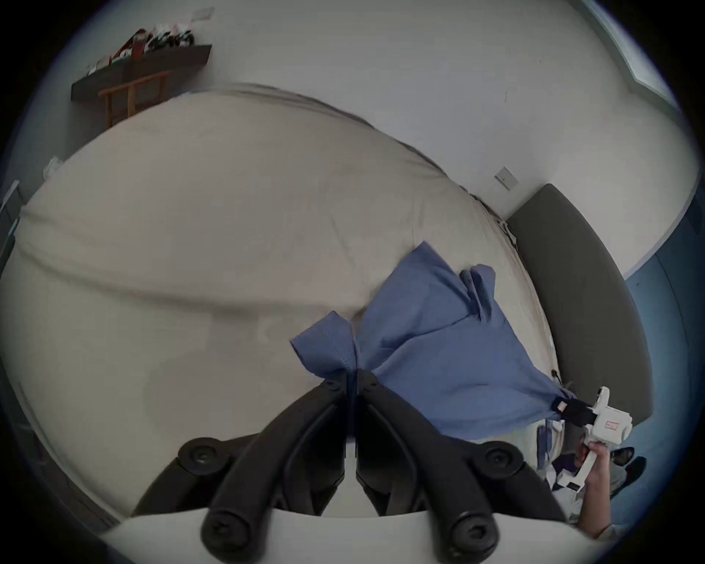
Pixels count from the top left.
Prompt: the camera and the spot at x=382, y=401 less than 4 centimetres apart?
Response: no

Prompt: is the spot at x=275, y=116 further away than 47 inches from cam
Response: no

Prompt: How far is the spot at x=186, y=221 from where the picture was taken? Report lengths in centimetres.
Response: I'd estimate 22.8 centimetres.

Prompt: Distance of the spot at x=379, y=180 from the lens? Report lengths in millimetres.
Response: 550 millimetres from the camera.

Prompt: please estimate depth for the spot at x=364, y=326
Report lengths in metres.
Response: Estimated at 0.268 metres.

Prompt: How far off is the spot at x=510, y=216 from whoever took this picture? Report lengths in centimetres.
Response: 118.2 centimetres or so.

